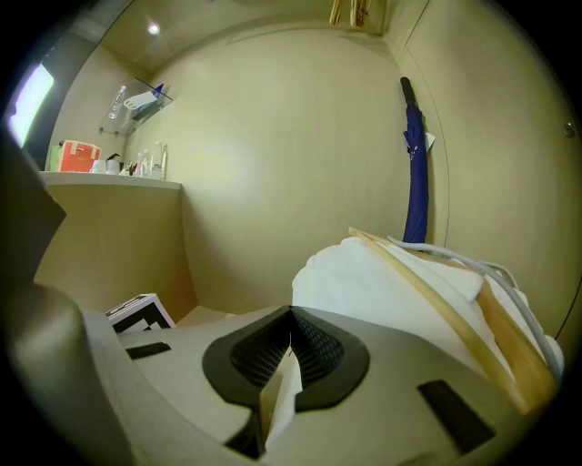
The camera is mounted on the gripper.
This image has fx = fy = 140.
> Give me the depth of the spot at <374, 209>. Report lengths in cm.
The spot at <374, 209> sits about 36.9 cm away.
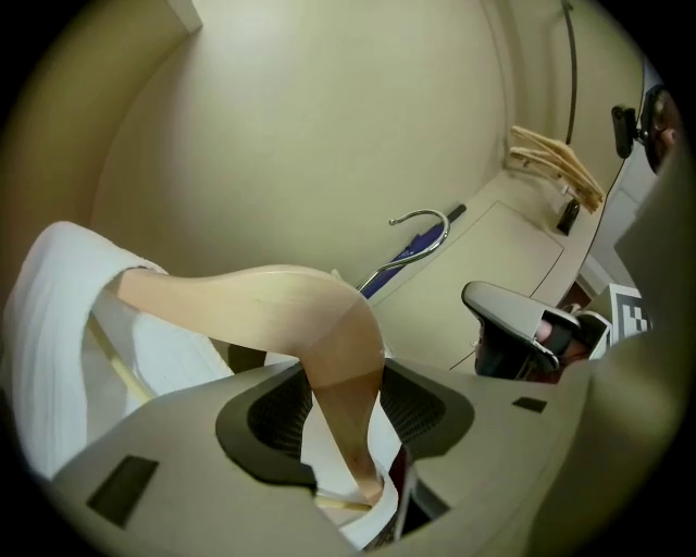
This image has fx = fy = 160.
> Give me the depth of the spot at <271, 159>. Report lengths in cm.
The spot at <271, 159> sits about 27.5 cm away.
